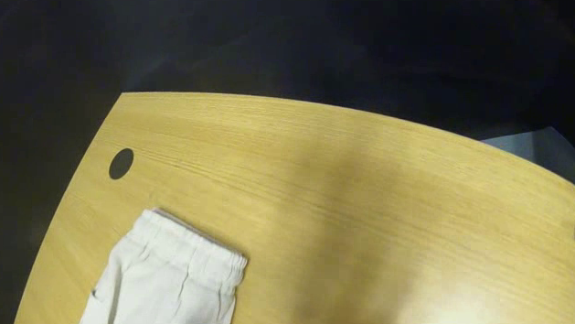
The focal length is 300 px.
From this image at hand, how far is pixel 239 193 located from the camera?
0.295m

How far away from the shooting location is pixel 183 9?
1.515ft

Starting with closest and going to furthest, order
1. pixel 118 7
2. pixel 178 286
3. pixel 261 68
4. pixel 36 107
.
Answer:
1. pixel 178 286
2. pixel 36 107
3. pixel 118 7
4. pixel 261 68

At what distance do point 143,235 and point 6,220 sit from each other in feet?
0.998

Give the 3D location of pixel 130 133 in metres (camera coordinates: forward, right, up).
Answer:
(0.440, -0.257, 0.065)

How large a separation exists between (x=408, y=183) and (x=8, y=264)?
0.628 meters

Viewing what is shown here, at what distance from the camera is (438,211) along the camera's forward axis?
0.731ft

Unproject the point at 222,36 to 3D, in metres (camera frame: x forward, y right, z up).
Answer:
(0.535, -0.106, 0.292)

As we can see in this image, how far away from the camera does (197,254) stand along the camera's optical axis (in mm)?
261

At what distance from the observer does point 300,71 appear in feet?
2.077

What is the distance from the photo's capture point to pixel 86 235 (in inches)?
13.52

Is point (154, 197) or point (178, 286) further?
point (154, 197)

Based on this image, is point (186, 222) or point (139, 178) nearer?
point (186, 222)

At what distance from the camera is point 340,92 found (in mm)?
678

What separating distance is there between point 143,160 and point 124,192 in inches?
2.36

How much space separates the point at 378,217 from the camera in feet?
0.778

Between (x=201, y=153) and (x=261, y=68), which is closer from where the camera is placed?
(x=201, y=153)

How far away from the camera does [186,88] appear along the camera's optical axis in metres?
0.628

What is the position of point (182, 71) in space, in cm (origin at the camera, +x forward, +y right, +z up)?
(58.4, -20.9, 23.1)

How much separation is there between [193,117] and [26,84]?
0.941ft

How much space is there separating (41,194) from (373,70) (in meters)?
0.736

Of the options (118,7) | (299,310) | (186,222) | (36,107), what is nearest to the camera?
(299,310)

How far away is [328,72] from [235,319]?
58.1 cm
